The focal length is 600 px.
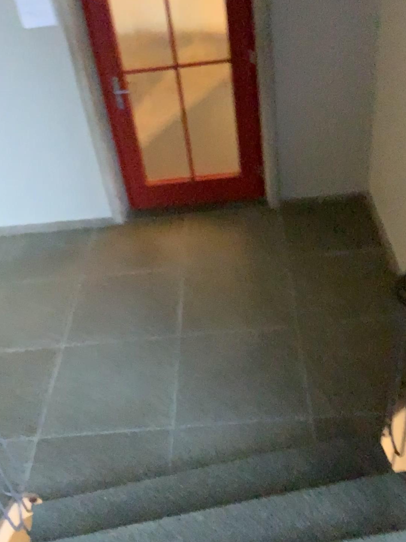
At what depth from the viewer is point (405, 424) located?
136 inches

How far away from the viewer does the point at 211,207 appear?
4771 mm

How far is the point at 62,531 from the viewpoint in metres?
2.57

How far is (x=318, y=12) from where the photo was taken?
3782mm

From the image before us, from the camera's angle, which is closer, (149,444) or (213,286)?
(149,444)

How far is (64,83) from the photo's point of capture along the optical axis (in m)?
4.09

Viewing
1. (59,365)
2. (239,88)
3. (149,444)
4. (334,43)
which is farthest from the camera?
(239,88)

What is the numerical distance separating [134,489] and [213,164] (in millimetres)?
2729

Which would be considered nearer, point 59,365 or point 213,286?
point 59,365

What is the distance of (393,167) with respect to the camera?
3726mm

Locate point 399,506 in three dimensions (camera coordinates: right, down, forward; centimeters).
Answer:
(76, 91, 231)

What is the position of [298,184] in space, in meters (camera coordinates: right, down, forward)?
(0.71, -0.64, 4.50)

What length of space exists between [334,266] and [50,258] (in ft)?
6.80

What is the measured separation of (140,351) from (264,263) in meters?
1.08

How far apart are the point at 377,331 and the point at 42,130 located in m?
2.66

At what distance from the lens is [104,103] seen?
4.29m

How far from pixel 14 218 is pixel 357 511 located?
3475 millimetres

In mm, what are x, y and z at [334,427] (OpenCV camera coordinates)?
(657, 776, 2985)

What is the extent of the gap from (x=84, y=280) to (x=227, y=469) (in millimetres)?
1920

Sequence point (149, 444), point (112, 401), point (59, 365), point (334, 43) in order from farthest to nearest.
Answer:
1. point (334, 43)
2. point (59, 365)
3. point (112, 401)
4. point (149, 444)

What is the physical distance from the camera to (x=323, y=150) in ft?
14.3

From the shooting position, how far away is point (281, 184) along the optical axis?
4487 millimetres
